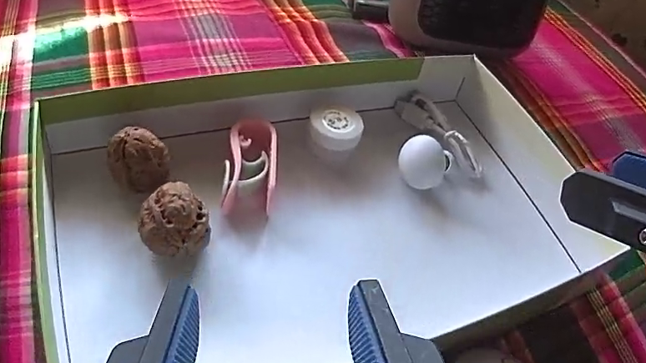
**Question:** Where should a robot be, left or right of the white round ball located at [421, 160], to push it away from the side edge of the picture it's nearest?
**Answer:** Right.

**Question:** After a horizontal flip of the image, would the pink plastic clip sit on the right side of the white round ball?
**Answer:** Yes.

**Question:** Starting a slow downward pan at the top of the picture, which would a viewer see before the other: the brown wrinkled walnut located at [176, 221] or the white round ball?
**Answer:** The white round ball.

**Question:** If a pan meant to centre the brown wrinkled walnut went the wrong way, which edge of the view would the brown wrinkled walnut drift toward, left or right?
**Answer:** Left.

